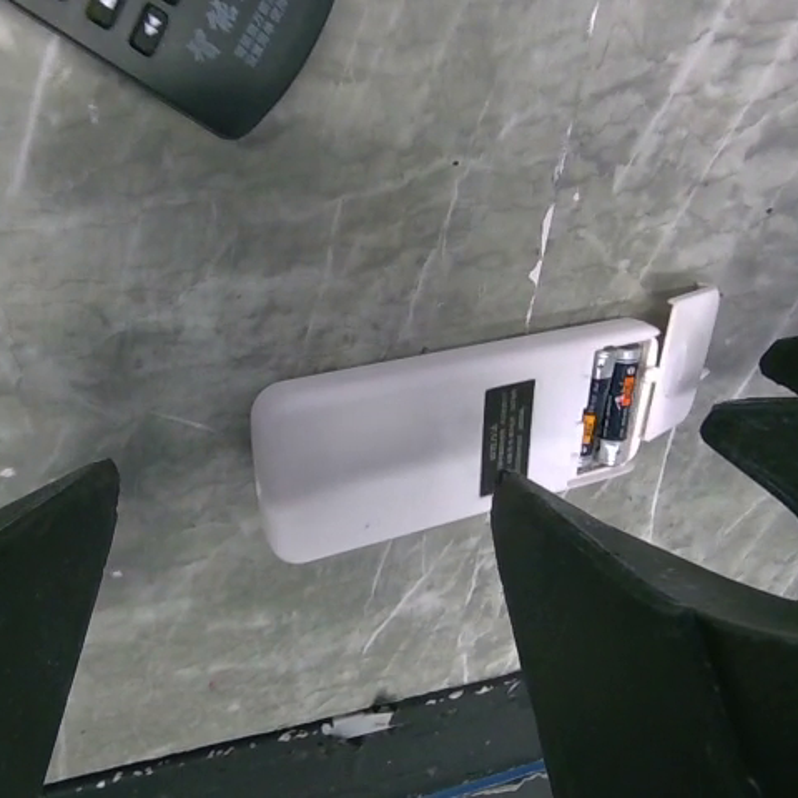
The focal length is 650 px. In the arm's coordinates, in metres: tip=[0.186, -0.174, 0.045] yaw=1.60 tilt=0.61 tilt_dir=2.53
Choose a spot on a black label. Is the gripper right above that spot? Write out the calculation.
Black label: at (509, 406)
Going straight down, the gripper lands at: (273, 439)
Error right in the picture ≈ 0.071 m
Error up in the picture ≈ 0.000 m
Picture right, in the arm's axes = (cos(yaw), sin(yaw)) = (cos(1.60), sin(1.60)) = (-0.029, 1.000)
Picture up, in the arm's axes = (-sin(yaw), cos(yaw)) = (-1.000, -0.029)
Move = error right * picture right + error up * picture up = 0.071 * (-0.029, 1.000) + 0.000 * (-1.000, -0.029) = (-0.002, 0.071) m
Goal = tip + move = (0.186, -0.174) + (-0.002, 0.071) = (0.184, -0.103) m
Length of the move = sqrt((-0.002)^2 + 0.071^2) = 0.071 m
Lined up (within 0.02 m)? 0.071 >= 0.02, so no
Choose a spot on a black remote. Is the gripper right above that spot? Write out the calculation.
Black remote: at (221, 59)
Going straight down, the gripper lands at: (273, 439)
Error right in the picture ≈ -0.010 m
Error up in the picture ≈ 0.086 m
Picture right, in the arm's axes = (cos(yaw), sin(yaw)) = (cos(1.60), sin(1.60)) = (-0.029, 1.000)
Picture up, in the arm's axes = (-sin(yaw), cos(yaw)) = (-1.000, -0.029)
Move = error right * picture right + error up * picture up = -0.010 * (-0.029, 1.000) + 0.086 * (-1.000, -0.029) = (-0.086, -0.012) m
Goal = tip + move = (0.186, -0.174) + (-0.086, -0.012) = (0.100, -0.186) m
Length of the move = sqrt((-0.086)^2 + (-0.012)^2) = 0.087 m
Lined up (within 0.02 m)? 0.087 >= 0.02, so no
